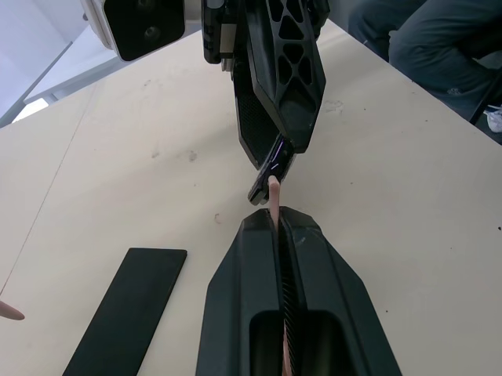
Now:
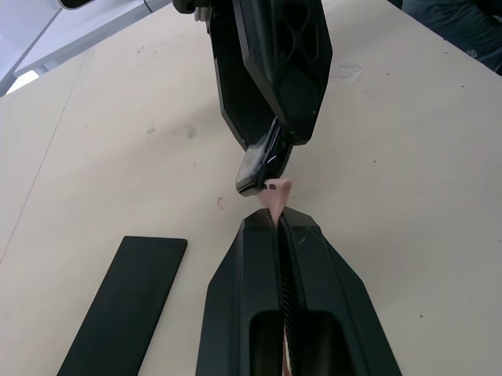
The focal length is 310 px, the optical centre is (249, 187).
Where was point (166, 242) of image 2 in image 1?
[168, 253]
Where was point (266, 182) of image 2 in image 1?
moved
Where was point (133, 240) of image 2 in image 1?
[138, 251]
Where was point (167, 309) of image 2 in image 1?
[167, 311]
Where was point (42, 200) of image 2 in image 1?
[51, 217]
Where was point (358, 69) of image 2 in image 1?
[340, 104]
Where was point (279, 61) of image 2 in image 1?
moved
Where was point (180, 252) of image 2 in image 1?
[180, 262]
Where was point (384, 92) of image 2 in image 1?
[362, 124]
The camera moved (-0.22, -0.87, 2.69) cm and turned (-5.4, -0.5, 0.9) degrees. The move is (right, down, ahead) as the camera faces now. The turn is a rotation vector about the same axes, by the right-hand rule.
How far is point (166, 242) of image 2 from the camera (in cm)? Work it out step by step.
Match in image 1: (168, 253)
Lens distortion: small
With the camera's turn undone = (168, 253) rotated by (5.4, 0.5, -0.9) degrees = (173, 224)
Parallax in y = 224 − 242 = -18 px
Pixels from centre = 224 − 187 = 37 px
Depth = (focal length × move down − pixels from centre × move ahead) / parallax = (310 × (-0.87) − 37 × 2.69) / (-18) = (-269.7 − 99.53) / (-18) = -369.23 / (-18) = 20.5 cm
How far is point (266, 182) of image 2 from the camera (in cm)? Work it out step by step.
Match in image 1: it moved, so can't triangulate
Depth by eye ≈ 9.5 cm
